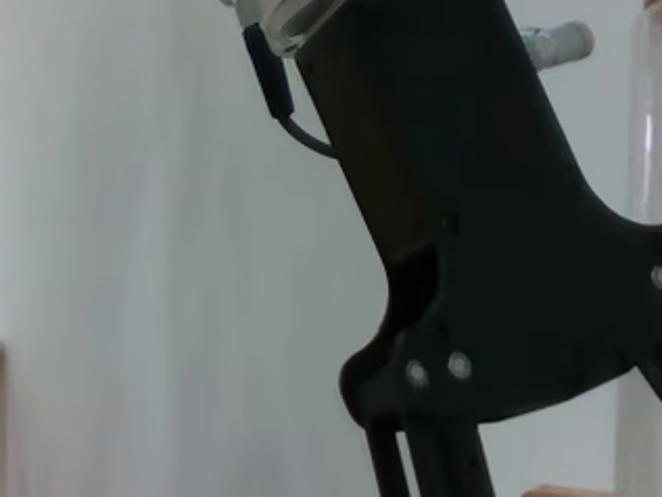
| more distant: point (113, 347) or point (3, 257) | point (3, 257) |
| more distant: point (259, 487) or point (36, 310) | point (36, 310) |
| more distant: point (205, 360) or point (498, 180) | point (205, 360) |
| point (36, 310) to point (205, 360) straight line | 0.63 m |
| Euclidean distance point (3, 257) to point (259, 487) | 0.97 m |
